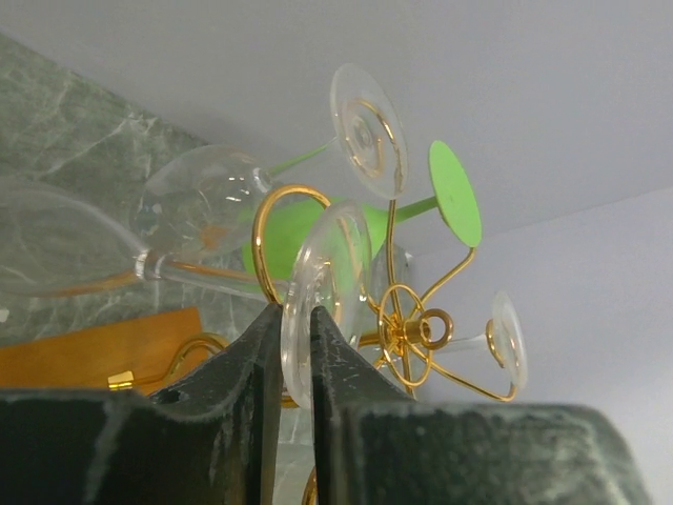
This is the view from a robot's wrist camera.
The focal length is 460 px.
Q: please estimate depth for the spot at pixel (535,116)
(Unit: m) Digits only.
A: 0.62
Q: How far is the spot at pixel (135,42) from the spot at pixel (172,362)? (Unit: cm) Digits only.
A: 33
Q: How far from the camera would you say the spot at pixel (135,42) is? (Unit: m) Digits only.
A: 0.46
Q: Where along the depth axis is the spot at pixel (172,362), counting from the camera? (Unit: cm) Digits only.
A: 44
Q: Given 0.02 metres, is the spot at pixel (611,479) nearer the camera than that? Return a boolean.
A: false
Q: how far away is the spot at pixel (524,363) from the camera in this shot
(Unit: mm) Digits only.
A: 326
